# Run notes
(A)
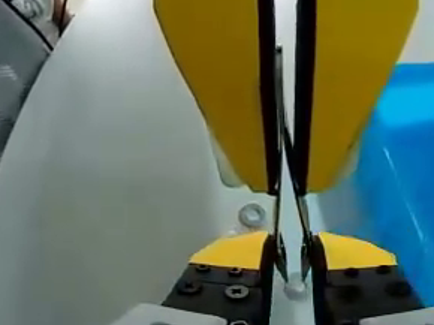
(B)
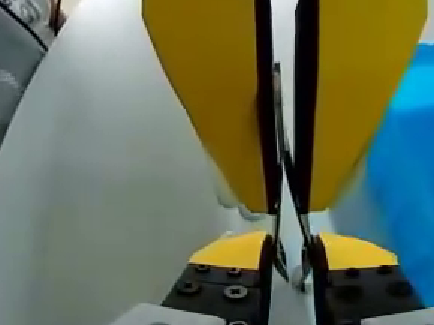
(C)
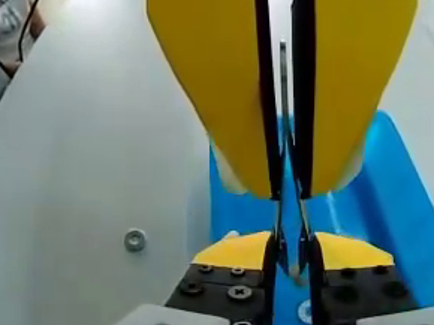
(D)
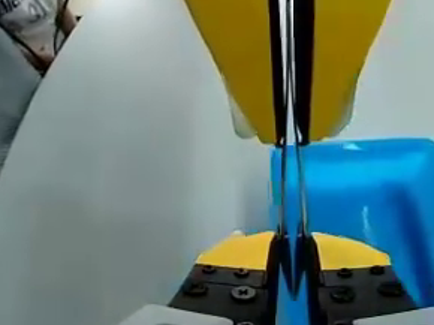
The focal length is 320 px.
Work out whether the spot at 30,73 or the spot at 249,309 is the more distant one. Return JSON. {"estimate": "spot at 30,73"}
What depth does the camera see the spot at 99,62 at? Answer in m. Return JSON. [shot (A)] {"estimate_m": 0.287}
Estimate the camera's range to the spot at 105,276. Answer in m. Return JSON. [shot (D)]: {"estimate_m": 0.216}
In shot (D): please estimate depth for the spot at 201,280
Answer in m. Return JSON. {"estimate_m": 0.085}
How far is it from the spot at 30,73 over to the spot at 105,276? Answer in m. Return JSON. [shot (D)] {"estimate_m": 0.265}
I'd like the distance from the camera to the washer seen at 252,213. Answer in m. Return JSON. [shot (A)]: {"estimate_m": 0.180}
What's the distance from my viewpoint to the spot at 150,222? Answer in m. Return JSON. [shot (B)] {"estimate_m": 0.173}
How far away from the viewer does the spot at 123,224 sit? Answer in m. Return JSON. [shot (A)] {"estimate_m": 0.185}
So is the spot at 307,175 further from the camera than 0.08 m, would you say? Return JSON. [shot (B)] {"estimate": false}
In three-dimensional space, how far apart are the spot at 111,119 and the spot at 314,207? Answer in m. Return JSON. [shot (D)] {"estimate_m": 0.207}
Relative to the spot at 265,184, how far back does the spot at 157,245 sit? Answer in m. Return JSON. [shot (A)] {"estimate_m": 0.106}
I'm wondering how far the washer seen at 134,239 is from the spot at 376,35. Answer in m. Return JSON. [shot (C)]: {"estimate_m": 0.205}
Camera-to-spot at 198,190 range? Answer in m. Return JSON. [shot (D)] {"estimate_m": 0.252}
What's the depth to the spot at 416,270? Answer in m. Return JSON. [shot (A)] {"estimate_m": 0.115}
